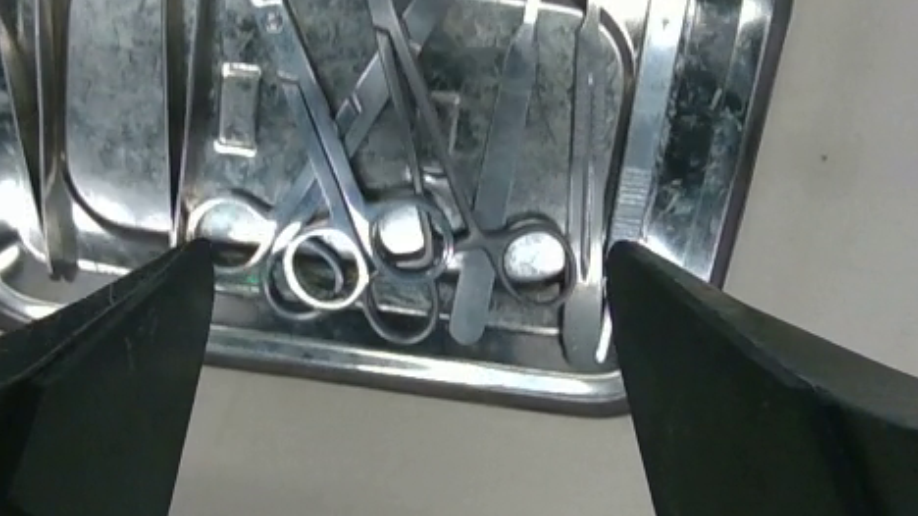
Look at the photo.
Right now, the tray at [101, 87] is 0.13 metres from the gripper tips.
